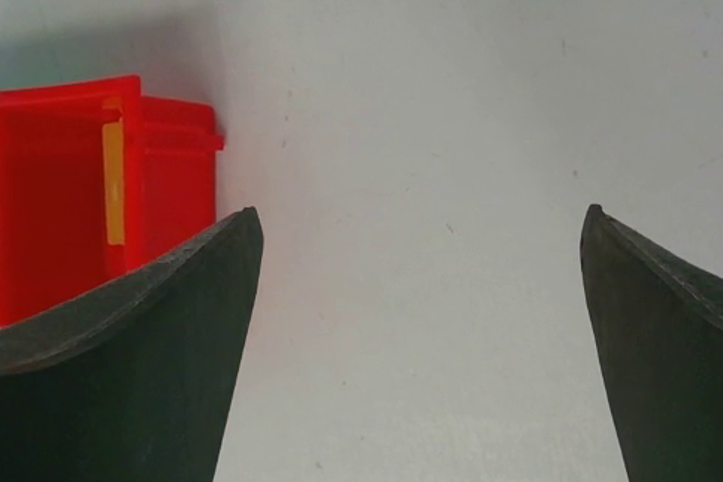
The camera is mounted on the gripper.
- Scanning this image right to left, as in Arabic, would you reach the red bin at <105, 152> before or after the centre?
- after
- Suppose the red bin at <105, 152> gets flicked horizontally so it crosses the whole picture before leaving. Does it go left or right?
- right
